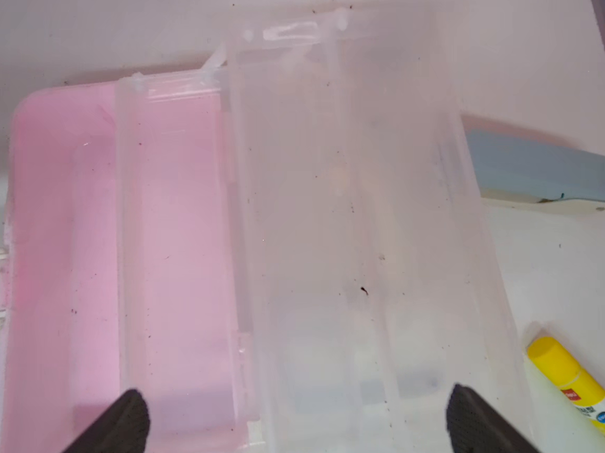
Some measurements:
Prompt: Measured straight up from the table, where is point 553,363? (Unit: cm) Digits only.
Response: 2.1

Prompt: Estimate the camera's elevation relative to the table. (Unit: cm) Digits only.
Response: 31.4

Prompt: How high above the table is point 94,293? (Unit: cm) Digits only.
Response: 0.0

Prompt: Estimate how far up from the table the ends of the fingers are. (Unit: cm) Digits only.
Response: 21.1

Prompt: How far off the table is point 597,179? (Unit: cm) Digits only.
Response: 4.7

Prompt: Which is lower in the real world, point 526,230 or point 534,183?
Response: point 526,230

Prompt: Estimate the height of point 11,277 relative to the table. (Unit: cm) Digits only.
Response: 6.9

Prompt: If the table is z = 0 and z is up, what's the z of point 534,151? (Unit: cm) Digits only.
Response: 5.9

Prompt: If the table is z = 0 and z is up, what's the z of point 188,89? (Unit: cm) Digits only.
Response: 8.4

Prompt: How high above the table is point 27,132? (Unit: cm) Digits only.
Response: 6.1

